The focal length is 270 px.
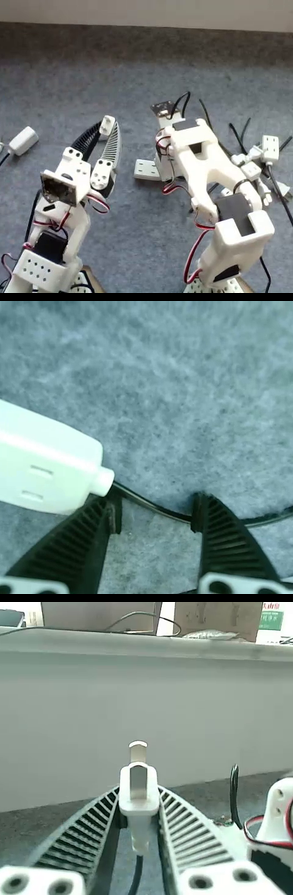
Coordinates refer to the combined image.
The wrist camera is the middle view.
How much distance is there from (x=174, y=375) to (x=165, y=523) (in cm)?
6.7

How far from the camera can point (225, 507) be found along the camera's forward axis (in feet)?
0.351

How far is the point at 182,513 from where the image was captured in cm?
12.3

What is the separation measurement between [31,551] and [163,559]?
0.242 ft

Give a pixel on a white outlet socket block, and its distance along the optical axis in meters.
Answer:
(18, 462), 0.089 meters

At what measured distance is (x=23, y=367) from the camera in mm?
93

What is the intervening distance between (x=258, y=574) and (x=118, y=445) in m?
0.063

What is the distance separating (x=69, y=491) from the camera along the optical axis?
97 mm

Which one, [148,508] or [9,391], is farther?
[148,508]

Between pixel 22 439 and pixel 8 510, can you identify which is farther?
pixel 8 510

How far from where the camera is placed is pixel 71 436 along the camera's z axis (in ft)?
0.322

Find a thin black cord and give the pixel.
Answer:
[156, 508]

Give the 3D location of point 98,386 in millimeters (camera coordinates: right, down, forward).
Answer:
(-17, -22, 96)

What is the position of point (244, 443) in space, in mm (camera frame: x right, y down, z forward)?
(38, -2, 107)

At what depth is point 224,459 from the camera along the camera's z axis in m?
0.110

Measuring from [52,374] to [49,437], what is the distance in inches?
0.86

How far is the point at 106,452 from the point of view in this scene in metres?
0.108

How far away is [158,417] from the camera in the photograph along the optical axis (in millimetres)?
102
